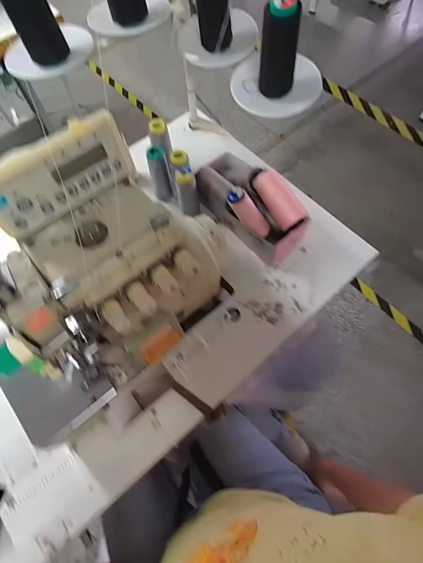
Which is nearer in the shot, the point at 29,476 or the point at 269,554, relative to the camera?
the point at 269,554

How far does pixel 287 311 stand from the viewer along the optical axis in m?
0.530

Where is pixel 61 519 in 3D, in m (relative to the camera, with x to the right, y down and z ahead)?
(-0.201, 0.319, 0.412)

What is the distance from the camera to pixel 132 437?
45.4 cm

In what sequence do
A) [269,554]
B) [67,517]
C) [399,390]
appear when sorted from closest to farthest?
1. [269,554]
2. [67,517]
3. [399,390]

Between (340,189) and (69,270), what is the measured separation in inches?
68.37

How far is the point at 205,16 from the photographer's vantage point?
0.444m

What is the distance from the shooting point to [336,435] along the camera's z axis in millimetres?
1129

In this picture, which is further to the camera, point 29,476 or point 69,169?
point 29,476

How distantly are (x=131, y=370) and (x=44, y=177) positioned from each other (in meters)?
0.285

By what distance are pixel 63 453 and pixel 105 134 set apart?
1.424 feet

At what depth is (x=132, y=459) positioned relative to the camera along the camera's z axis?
0.443 meters

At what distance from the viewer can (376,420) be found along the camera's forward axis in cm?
125.2

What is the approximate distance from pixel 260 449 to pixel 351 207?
1.485m

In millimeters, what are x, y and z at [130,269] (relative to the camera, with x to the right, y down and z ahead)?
(-92, -13, 347)

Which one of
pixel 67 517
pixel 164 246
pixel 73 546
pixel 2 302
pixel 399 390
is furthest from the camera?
pixel 399 390

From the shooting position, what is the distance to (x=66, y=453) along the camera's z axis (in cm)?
44.6

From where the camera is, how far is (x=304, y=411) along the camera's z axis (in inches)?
45.71

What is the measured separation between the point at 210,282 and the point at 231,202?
0.129m

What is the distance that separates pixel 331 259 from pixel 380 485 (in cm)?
38.6

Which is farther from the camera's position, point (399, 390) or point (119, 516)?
point (399, 390)

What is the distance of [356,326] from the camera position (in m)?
1.272

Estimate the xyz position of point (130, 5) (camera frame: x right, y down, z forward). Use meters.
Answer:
(-0.119, -0.402, 0.449)
